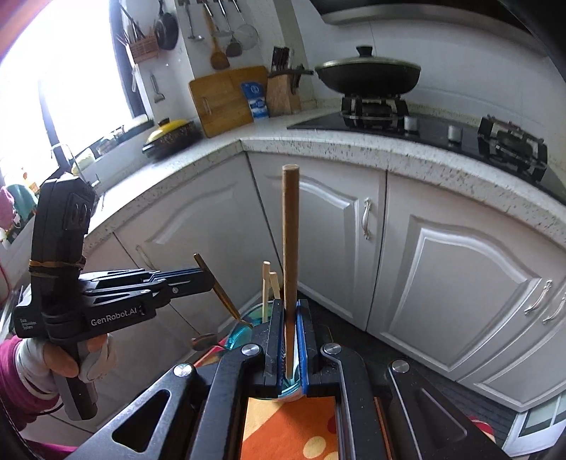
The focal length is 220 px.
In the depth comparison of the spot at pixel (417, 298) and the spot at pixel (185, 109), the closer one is the spot at pixel (417, 298).
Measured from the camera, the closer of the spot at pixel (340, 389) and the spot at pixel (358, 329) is the spot at pixel (340, 389).
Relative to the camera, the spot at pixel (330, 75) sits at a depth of 17.1 inches.
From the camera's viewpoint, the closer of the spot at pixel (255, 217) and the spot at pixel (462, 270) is the spot at pixel (462, 270).
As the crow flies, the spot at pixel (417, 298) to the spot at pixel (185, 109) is 45.2 inches.
